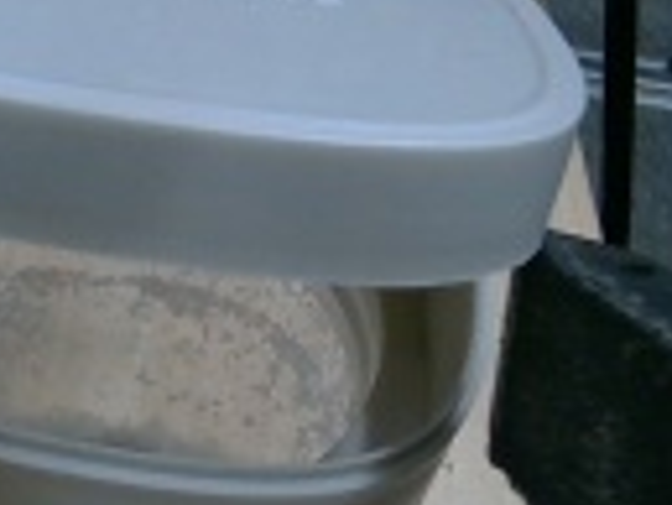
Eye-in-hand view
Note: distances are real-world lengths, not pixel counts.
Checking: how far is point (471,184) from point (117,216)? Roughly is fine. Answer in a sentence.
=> Point (471,184) and point (117,216) sit about 1 inch from each other.
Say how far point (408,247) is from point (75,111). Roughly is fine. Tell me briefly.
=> Straight-line distance, point (408,247) to point (75,111): 1 inch.
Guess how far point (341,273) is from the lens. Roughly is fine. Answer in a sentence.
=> Point (341,273) has a depth from the camera of 3 inches.
